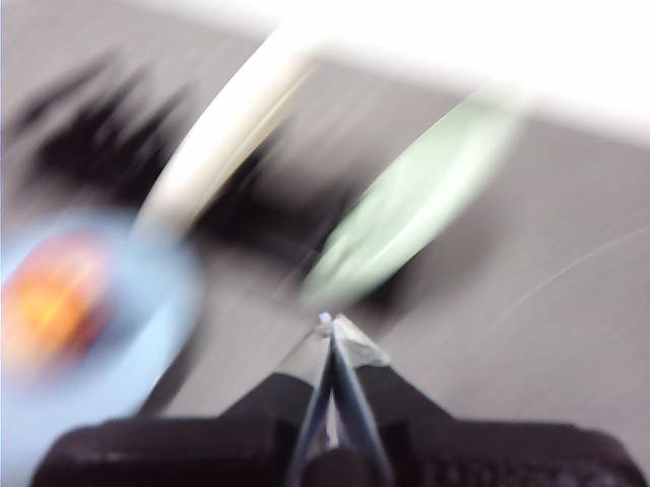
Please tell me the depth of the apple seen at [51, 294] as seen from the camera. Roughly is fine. It's 12 inches away.
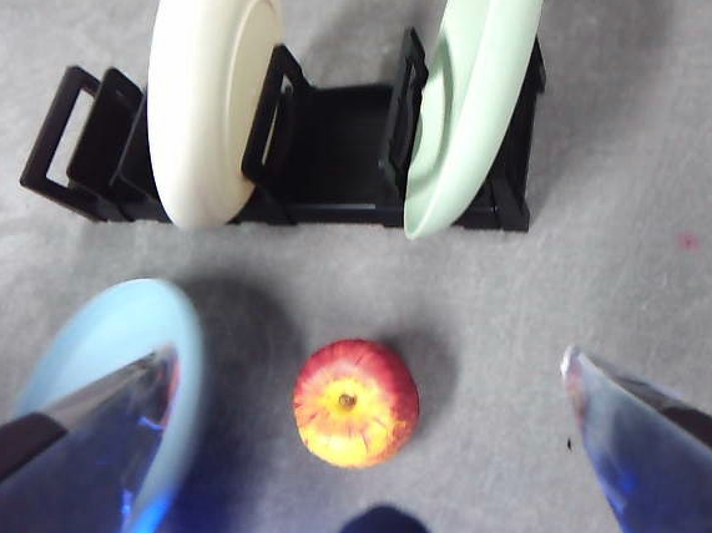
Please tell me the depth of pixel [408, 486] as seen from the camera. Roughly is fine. It's 13 inches away.
